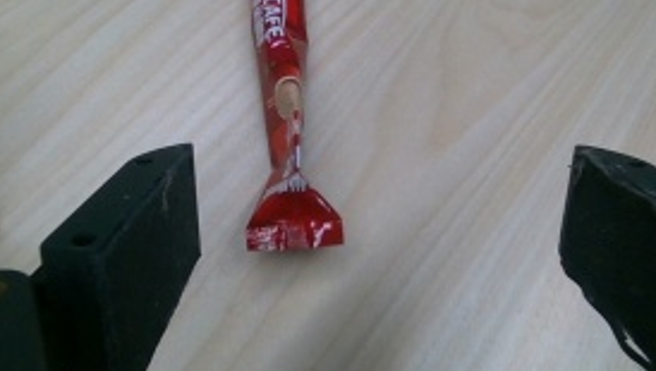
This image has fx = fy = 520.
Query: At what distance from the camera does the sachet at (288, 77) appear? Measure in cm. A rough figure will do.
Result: 17 centimeters from the camera.
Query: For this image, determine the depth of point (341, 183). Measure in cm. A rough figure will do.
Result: Depth: 17 centimeters.
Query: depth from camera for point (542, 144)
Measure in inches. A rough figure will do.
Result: Its depth is about 7 inches.
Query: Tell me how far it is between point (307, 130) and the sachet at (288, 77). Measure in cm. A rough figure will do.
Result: Best guess: 2 centimeters.
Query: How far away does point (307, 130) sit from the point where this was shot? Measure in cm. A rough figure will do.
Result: 18 centimeters, roughly.
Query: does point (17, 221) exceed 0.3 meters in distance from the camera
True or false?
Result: false
